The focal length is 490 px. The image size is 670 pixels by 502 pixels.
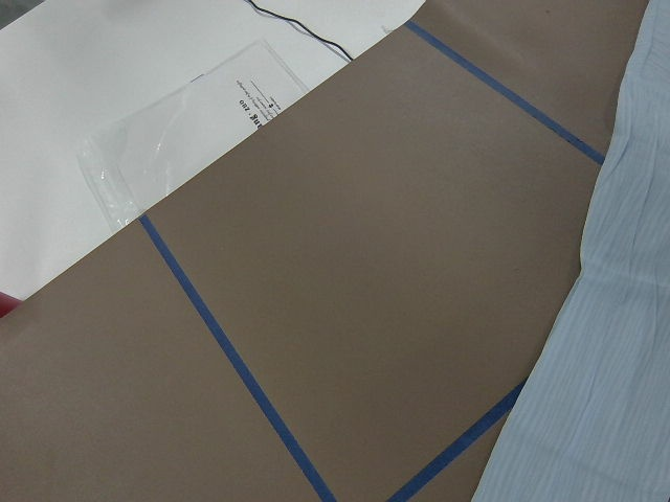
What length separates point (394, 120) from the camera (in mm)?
550

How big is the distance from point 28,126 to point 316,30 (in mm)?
505

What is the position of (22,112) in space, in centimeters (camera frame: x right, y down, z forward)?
(-53.4, -24.2, 82.8)

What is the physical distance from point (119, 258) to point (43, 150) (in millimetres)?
374

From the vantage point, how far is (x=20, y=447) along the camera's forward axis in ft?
1.545

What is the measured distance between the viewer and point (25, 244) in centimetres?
70.8

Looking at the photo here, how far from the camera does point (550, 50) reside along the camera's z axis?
55.0cm

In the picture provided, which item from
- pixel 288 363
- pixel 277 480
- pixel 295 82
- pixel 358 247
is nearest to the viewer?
pixel 277 480

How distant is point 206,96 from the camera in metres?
0.763

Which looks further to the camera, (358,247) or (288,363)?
(358,247)

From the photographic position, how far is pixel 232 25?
2.694 ft

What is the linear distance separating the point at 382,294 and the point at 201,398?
0.198 m

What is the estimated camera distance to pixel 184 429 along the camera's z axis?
0.449 metres

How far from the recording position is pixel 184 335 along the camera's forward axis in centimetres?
48.9

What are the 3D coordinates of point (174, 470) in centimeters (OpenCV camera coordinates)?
(-14.4, 19.4, 43.6)

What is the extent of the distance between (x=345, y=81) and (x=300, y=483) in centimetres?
44.2

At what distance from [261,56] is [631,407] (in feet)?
2.250

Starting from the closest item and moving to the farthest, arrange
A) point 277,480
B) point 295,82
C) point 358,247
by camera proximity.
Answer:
point 277,480
point 358,247
point 295,82

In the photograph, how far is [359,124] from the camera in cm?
55.7

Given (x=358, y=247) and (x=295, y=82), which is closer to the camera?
(x=358, y=247)

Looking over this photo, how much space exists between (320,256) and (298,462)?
19.4cm

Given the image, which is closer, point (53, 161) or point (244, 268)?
point (244, 268)

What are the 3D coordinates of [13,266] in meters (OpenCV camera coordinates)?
(-0.462, 0.018, 0.695)
